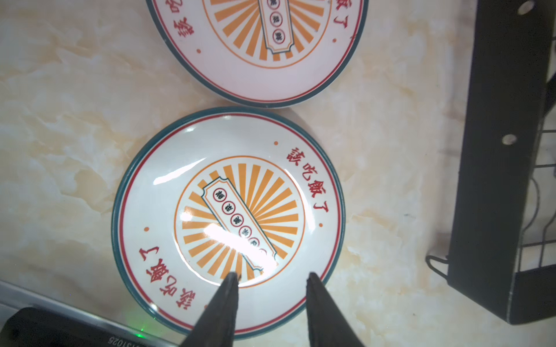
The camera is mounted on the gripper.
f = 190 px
- Please find the distance between the orange sunburst plate at (229, 222) and the gripper's fingertips.
- 104 mm.
